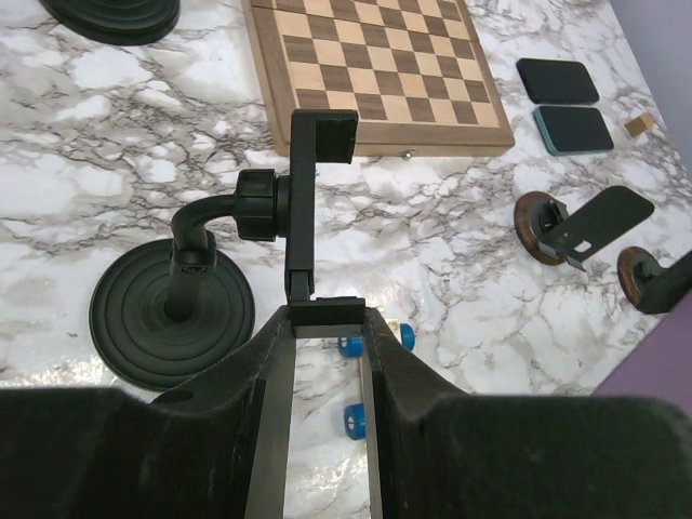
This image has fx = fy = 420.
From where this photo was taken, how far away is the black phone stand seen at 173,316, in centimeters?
29.0 centimeters
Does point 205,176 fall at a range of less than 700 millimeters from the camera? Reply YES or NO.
YES
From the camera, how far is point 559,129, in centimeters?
57.1 centimeters
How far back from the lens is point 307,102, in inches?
15.3 inches
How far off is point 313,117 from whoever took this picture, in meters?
0.151 meters
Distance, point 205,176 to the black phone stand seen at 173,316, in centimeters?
12.7 centimeters
